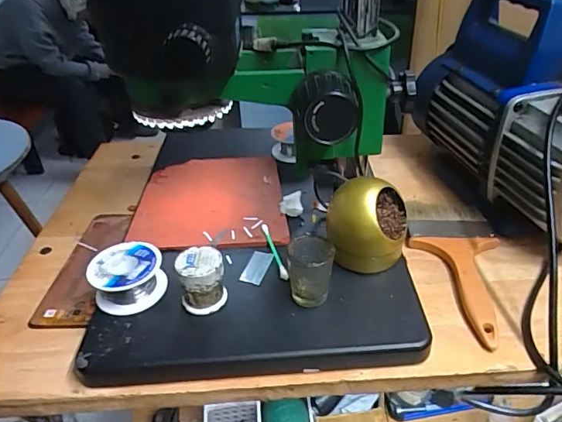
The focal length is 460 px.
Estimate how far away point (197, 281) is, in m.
0.34
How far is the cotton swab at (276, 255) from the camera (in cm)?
42.1
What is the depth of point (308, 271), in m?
0.35
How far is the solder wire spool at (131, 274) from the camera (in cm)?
37.9
